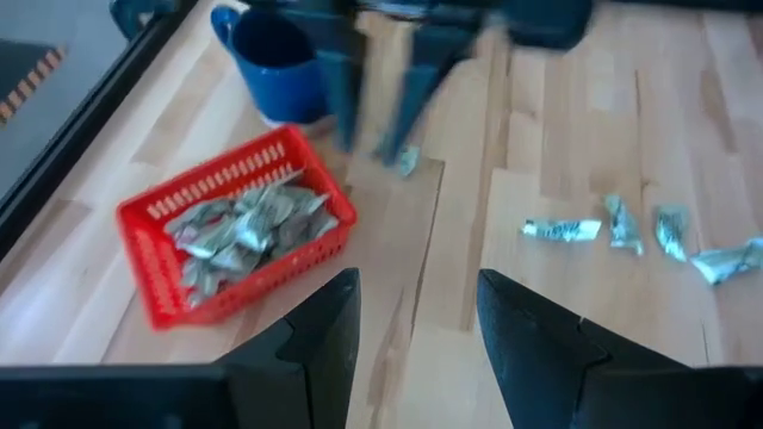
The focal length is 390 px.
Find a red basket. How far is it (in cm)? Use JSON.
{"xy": [274, 155], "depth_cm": 33.1}
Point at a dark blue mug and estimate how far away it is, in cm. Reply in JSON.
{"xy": [266, 42], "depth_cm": 37.5}
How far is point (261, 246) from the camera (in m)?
0.274
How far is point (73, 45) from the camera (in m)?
1.793
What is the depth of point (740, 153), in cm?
35.5
